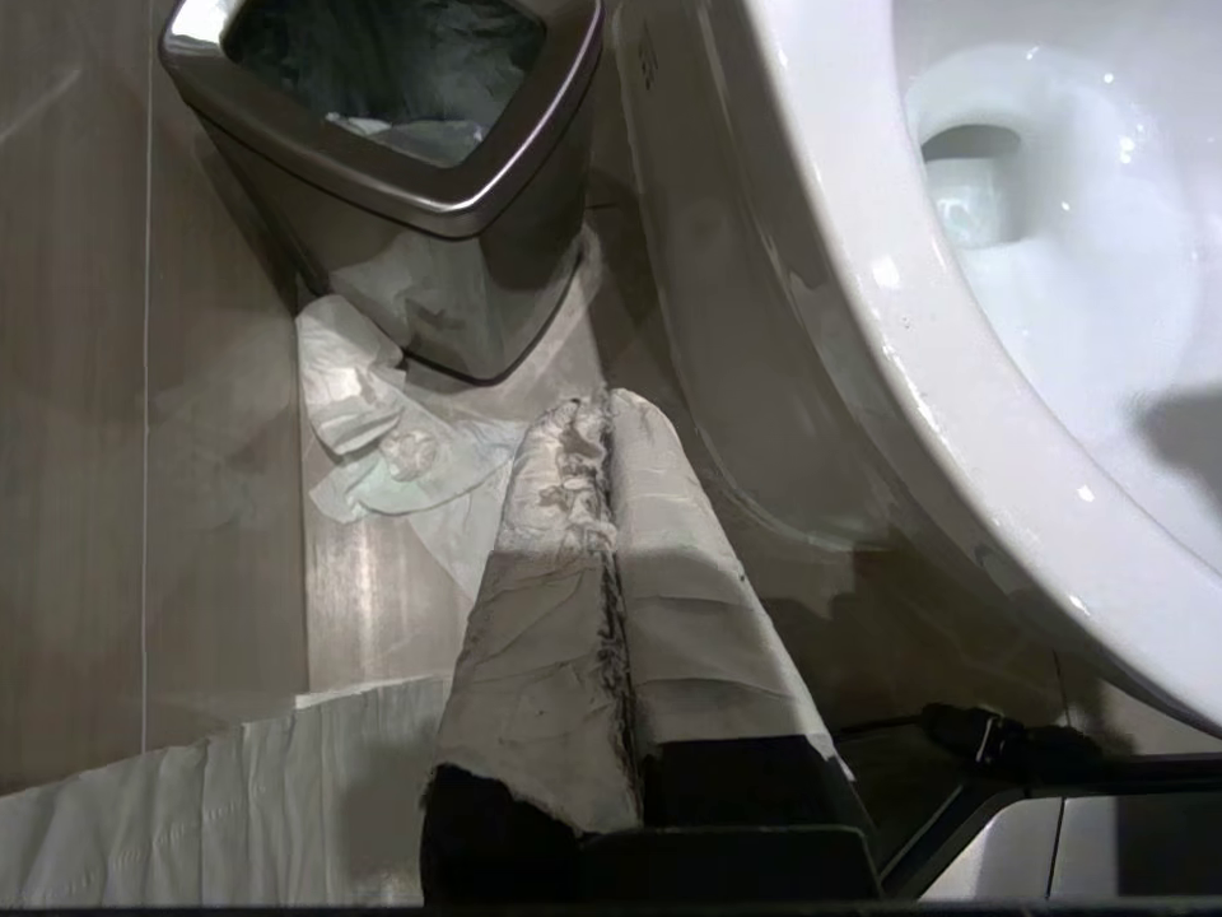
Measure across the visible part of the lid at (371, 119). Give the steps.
True size ≈ 20.7 cm
Opposite edges: (209, 119), (570, 119)
Apparent size = 570 - 209 = 361 px
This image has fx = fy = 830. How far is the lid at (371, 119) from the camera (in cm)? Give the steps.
Depth = focal length × true size / apparent size = 830 × 20.7 / 361 = 47.6 cm
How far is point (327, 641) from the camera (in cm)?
64.4
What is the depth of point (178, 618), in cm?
43.1
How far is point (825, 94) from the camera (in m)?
0.324
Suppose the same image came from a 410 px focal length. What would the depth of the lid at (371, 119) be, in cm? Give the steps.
Depth = focal length × true size / apparent size = 410 × 20.7 / 361 = 23.5 cm
